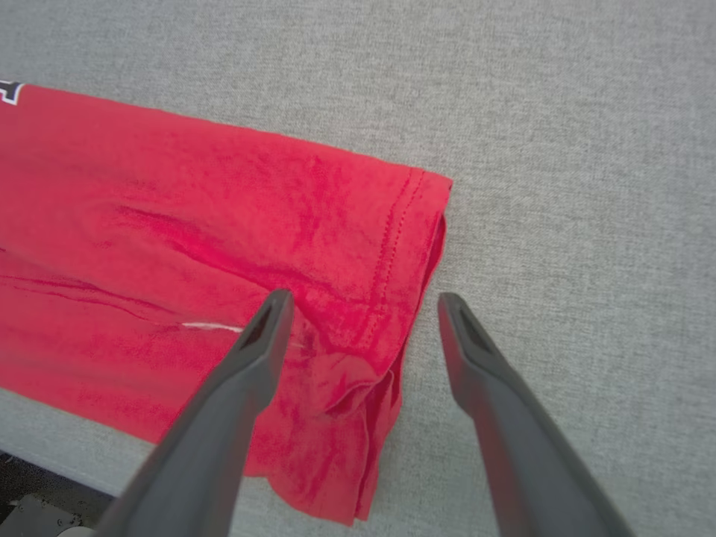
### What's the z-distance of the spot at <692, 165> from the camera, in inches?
5.6

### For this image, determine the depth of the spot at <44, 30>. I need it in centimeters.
20.0

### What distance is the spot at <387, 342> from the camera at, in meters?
0.136

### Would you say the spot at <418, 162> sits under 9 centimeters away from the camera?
no

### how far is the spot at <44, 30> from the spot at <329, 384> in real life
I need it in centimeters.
26.0

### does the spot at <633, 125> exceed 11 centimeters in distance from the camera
yes

